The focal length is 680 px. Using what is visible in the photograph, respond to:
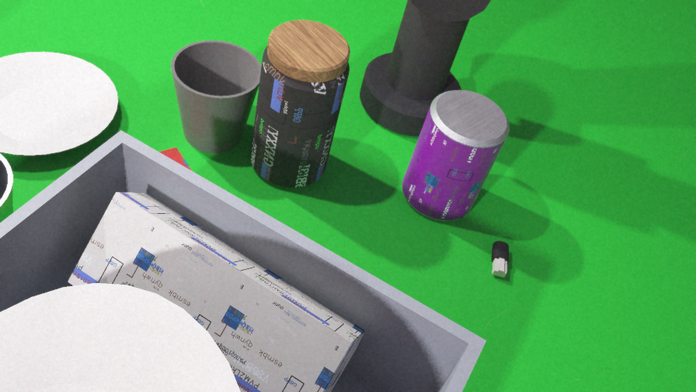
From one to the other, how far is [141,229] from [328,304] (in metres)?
0.141

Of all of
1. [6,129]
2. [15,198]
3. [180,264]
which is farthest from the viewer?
[6,129]

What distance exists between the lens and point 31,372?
36.8 cm

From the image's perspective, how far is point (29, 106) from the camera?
25.96 inches

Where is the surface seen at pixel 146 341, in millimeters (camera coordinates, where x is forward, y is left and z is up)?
(347, 102, -74)

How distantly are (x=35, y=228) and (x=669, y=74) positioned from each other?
0.820 meters

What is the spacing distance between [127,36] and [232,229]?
370 millimetres

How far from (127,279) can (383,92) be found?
358 mm

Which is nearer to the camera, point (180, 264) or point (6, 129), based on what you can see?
point (180, 264)

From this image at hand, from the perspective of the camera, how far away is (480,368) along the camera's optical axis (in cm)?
57.1

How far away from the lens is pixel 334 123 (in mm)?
619

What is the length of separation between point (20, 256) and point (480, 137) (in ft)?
1.219

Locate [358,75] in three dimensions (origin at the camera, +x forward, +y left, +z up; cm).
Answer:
(79.6, -1.2, 13.9)

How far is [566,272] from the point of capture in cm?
65.8

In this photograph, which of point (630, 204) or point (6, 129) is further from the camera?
point (630, 204)

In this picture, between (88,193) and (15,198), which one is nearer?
(88,193)

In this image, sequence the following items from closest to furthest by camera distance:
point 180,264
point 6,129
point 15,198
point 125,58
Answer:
1. point 180,264
2. point 15,198
3. point 6,129
4. point 125,58

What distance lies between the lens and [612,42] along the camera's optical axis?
95.4 centimetres

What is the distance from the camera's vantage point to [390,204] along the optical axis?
0.672 m

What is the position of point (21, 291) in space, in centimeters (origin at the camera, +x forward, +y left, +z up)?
(47.6, 22.7, -6.6)

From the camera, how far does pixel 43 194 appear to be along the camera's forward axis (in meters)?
0.454

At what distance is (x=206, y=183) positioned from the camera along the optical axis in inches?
19.17

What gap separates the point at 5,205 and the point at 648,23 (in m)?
0.901
